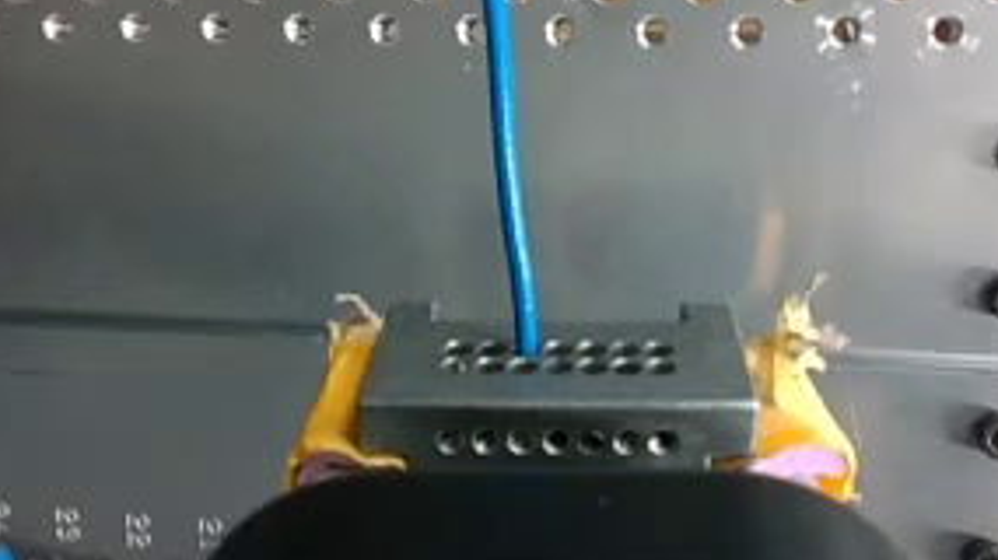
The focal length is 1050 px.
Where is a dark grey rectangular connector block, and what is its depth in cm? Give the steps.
Position in the image: (632, 397)
Endpoints: (365, 386), (751, 386)
Size in pixels = 751 - 365 = 386 px
Physical size ≈ 4.1 cm
Depth = focal length · physical size / size in pixels = 1050 · 4.1 / 386 = 11.2 cm
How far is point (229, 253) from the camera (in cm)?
25.5
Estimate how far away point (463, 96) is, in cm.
23.8
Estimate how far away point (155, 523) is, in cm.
27.3
